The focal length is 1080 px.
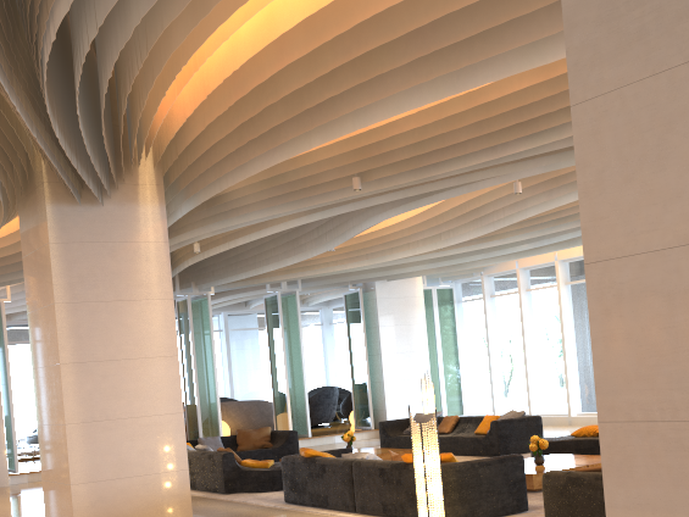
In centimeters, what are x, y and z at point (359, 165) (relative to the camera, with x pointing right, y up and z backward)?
(17, 100, -1186)

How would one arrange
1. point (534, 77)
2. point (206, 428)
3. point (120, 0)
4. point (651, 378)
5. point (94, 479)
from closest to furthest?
point (651, 378)
point (120, 0)
point (534, 77)
point (94, 479)
point (206, 428)

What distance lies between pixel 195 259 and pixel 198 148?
278 inches

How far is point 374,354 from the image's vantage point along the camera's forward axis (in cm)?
2450

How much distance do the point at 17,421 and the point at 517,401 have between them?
12.7 metres

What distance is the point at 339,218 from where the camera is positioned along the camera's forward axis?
15763mm

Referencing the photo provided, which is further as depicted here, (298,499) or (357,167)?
(298,499)

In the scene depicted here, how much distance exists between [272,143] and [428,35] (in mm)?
2703

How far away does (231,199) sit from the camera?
1361 cm

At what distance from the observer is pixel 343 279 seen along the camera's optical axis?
23729 mm

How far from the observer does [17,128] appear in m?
10.4

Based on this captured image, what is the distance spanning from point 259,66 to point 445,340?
1751 centimetres

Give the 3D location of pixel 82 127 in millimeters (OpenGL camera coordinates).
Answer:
(-2055, 1021, -9073)

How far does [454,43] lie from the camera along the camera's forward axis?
305 inches

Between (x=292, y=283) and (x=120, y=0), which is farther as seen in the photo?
(x=292, y=283)

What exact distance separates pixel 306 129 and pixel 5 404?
45.2 ft

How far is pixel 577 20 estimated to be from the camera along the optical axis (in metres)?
4.22

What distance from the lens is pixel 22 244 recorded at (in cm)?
1271

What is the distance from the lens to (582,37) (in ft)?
13.8

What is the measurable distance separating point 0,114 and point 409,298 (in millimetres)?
15772

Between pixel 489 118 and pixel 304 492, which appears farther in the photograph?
pixel 304 492

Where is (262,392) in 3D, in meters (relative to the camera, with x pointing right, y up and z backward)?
(-2.31, -3.81, -31.10)

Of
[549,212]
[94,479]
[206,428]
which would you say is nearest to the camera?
[94,479]
